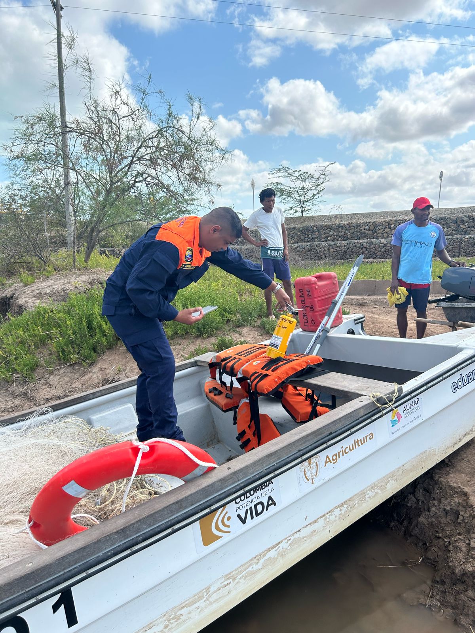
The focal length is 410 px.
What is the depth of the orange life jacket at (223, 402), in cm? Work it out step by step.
Opposite edges: (205, 382), (245, 397)
Real size ≈ 29.3 cm
Size in the image = √((245 − 205)² + (397 − 382)²) = 43 px
Distance from the camera = focal length × real size / size in the image = 410 × 29.3 / 43 = 279.4 cm
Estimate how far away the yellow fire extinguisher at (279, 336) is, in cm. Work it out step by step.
Opposite edges: (289, 314), (273, 358)
Real size ≈ 31.4 cm
Size in the image = √((289 − 273)² + (358 − 314)²) = 47 px
Distance from the camera = focal length × real size / size in the image = 410 × 31.4 / 47 = 273.9 cm
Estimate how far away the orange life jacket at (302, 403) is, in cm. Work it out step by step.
Opposite edges: (285, 384), (316, 417)
Real size ≈ 28.1 cm
Size in the image = √((316 − 285)² + (417 − 384)²) = 45 px
Distance from the camera = focal length × real size / size in the image = 410 × 28.1 / 45 = 256.0 cm
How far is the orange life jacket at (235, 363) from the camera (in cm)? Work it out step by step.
Opposite edges: (212, 378), (255, 344)
Real size ≈ 37.9 cm
Size in the image = √((255 − 212)² + (378 − 344)²) = 55 px
Distance from the camera = focal length × real size / size in the image = 410 × 37.9 / 55 = 282.5 cm
